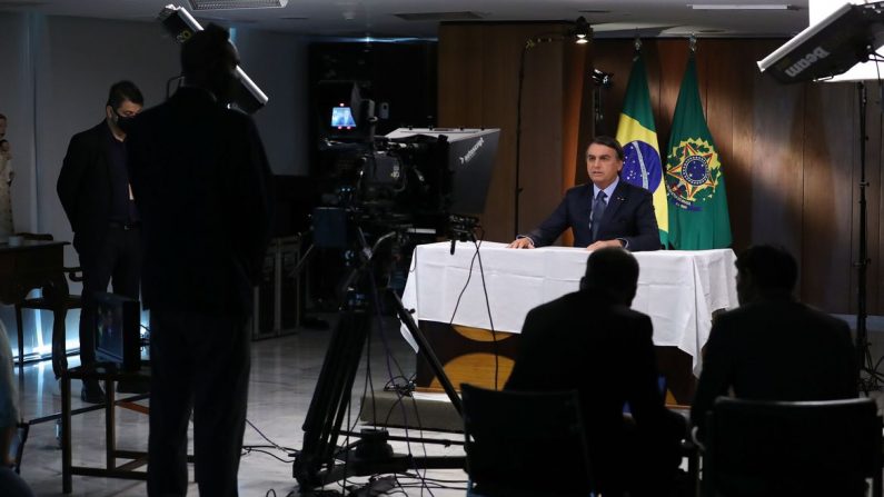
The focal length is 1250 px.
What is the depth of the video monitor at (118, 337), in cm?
489.8
